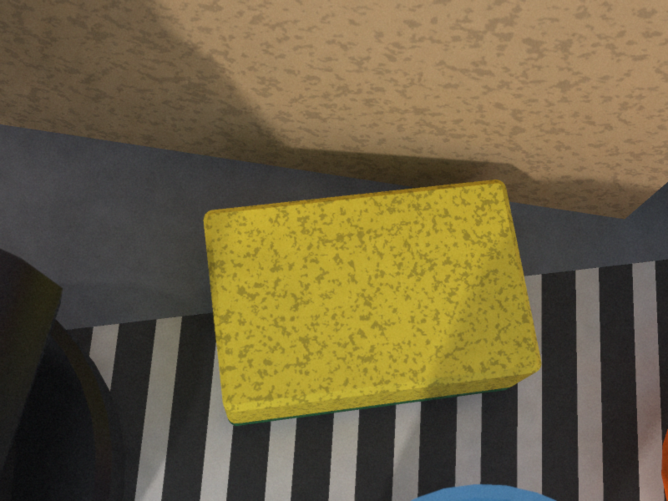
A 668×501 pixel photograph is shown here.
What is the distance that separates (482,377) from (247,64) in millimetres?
115

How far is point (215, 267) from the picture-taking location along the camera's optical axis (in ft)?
0.927

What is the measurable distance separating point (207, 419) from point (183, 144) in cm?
9.6

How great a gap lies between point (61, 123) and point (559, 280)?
18.4 centimetres

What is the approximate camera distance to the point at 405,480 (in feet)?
1.010

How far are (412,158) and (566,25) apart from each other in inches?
3.78

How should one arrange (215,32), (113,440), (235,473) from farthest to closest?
(235,473) > (113,440) > (215,32)

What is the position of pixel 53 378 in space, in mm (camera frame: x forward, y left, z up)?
(274, 83, -38)

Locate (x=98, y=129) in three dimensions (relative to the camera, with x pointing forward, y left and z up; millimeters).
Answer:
(326, 82, 42)

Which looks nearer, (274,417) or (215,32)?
(215,32)

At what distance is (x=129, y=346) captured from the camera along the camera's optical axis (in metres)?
0.314

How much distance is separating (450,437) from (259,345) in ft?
0.259

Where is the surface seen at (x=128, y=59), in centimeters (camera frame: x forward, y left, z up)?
(27.2, 6.0, 5.6)

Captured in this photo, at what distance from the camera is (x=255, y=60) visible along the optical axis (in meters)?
0.262

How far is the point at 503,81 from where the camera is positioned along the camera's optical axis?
25.5 centimetres

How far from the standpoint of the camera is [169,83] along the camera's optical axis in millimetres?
284

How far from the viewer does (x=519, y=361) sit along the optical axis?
0.922 feet

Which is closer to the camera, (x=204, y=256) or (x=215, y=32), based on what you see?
(x=215, y=32)

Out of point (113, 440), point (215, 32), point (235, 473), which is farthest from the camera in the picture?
point (235, 473)

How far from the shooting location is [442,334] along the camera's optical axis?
11.09 inches

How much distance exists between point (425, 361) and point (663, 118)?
3.84 inches

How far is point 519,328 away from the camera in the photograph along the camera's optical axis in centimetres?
28.4
